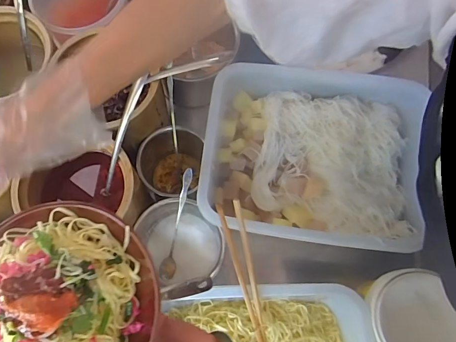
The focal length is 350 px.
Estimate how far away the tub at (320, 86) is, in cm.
54.7
